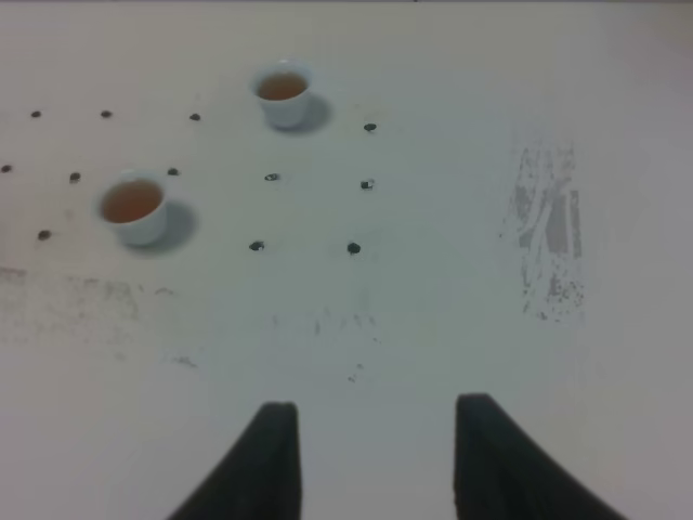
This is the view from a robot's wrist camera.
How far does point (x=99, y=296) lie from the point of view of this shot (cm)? Approx. 46.8 cm.
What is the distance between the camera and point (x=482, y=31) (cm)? Approx. 63.6 cm.
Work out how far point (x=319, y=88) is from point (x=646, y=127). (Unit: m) Approx. 0.280 m.
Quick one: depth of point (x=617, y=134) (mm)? Approx. 525 mm.
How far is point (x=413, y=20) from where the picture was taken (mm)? Approx. 659 mm.
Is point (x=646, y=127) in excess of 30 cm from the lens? Yes.
